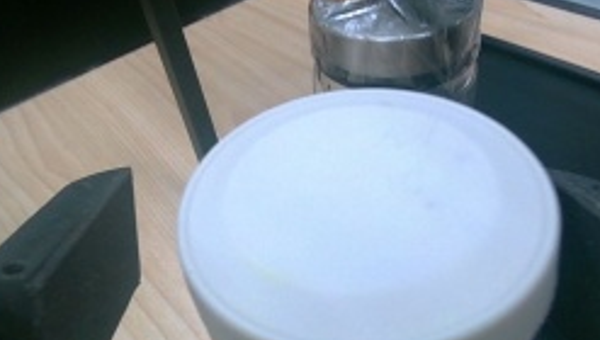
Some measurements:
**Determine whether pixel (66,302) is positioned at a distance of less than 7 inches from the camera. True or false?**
True

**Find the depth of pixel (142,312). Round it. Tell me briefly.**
Roughly 9 inches.

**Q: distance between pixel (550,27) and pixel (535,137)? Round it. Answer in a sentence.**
The distance is about 5 inches.

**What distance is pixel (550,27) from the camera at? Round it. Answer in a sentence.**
I'd say 15 inches.

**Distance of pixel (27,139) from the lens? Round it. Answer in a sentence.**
I'd estimate 14 inches.

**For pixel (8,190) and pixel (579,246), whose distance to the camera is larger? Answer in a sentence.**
Pixel (8,190) is deeper.

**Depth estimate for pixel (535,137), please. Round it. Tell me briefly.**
Maybe 11 inches.

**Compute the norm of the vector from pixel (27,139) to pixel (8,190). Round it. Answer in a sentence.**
It comes to 2 inches.

